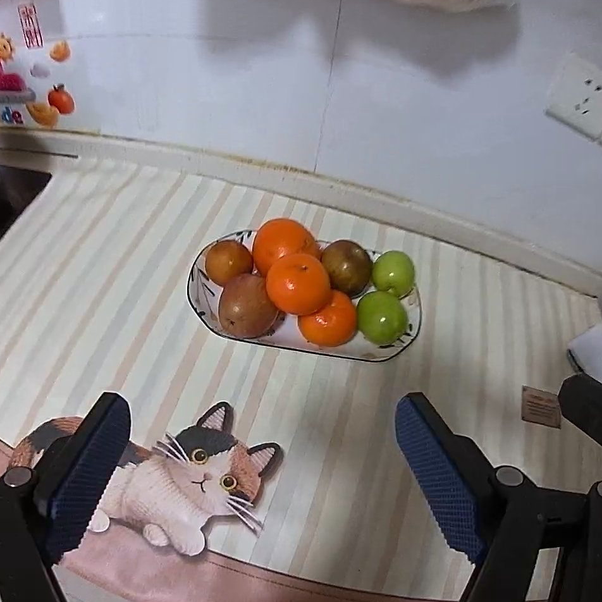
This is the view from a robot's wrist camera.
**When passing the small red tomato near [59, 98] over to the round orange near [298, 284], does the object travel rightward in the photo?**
yes

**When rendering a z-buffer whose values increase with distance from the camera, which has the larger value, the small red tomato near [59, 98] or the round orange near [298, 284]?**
the small red tomato

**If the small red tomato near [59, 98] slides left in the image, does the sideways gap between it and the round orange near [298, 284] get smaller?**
no

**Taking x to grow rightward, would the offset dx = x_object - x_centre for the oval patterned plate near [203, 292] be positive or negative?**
negative

